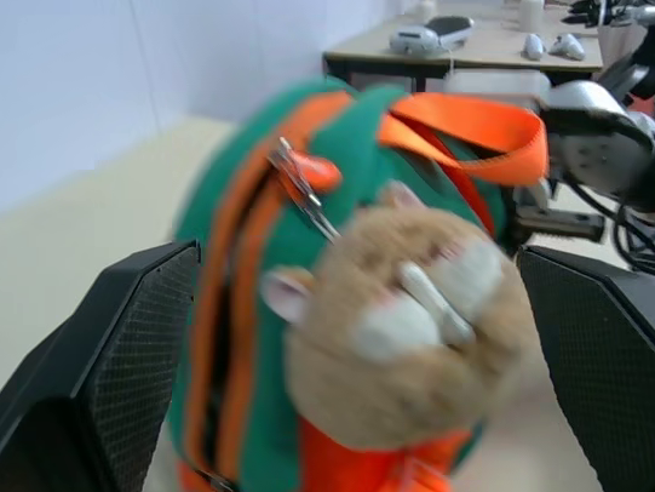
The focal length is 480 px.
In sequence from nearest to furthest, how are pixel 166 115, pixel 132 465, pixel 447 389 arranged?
pixel 132 465 < pixel 447 389 < pixel 166 115

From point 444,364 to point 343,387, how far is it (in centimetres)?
2.9

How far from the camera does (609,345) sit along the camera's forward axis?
2.84 inches

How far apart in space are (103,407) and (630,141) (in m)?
0.322

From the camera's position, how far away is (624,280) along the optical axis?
77mm

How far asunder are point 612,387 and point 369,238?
3.24 inches

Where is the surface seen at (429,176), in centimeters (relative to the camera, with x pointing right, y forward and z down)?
(4.3, 20.3, -3.0)

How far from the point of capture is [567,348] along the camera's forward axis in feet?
0.278

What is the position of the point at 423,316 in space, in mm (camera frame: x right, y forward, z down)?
(26, 133, 20)

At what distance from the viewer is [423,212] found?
0.150 meters

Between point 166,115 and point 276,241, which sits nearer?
point 276,241

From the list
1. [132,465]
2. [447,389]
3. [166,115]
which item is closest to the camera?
[132,465]

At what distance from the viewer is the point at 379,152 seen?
0.190m

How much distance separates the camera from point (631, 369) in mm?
68

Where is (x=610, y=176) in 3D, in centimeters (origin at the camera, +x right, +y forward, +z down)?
(18.2, 30.3, -4.5)

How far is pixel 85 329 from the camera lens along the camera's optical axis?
6.5cm

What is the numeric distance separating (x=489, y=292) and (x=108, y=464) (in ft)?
0.346

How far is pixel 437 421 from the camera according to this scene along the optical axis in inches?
5.13

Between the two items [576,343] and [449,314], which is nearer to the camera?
[576,343]

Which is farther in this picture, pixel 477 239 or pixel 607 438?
pixel 477 239

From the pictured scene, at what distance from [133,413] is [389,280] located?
0.083 meters

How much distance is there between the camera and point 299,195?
17.4 cm

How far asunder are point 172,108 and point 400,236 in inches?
29.16
